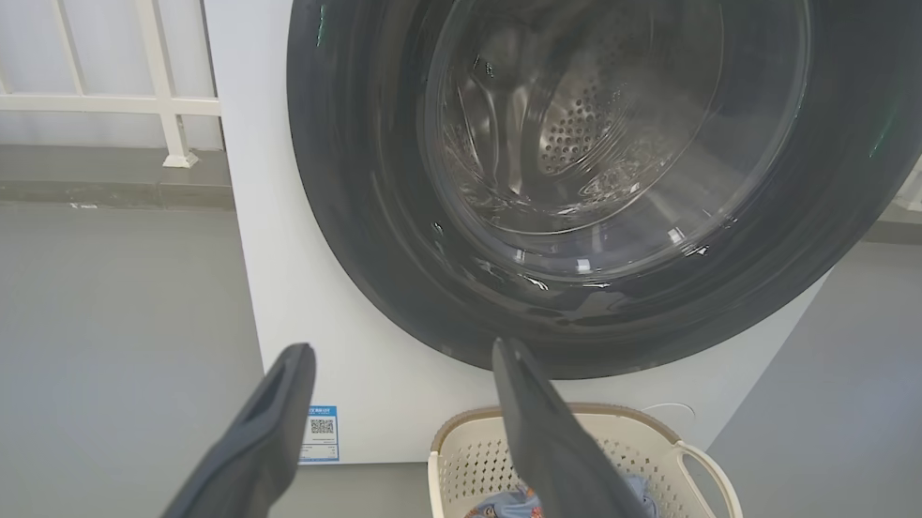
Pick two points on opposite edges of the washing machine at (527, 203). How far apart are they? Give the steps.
Physical span ≈ 52.6 cm
Edge pixels: (236, 203), (887, 203)
Span in the image = 887 − 236 = 651 px
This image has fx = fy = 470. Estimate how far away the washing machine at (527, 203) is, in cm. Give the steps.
Distance = focal length × physical span / span in the image = 470 × 52.6 / 651 = 38.0 cm
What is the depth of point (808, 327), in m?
0.911
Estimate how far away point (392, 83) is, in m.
0.323
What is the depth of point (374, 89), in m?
0.319
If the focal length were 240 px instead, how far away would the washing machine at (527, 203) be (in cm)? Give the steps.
Distance = focal length × physical span / span in the image = 240 × 52.6 / 651 = 19.4 cm
